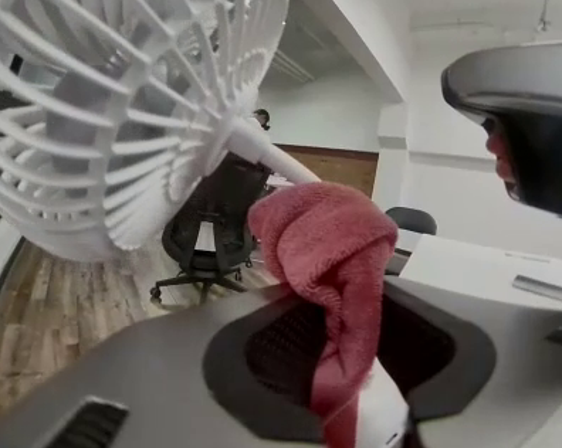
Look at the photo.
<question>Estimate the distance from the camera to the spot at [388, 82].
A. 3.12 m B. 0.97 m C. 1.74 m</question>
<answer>C</answer>
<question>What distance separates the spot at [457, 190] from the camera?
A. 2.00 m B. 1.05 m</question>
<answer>A</answer>
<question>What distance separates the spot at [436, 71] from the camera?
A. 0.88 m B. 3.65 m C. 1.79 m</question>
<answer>C</answer>
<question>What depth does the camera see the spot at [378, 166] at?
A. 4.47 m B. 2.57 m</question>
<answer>B</answer>
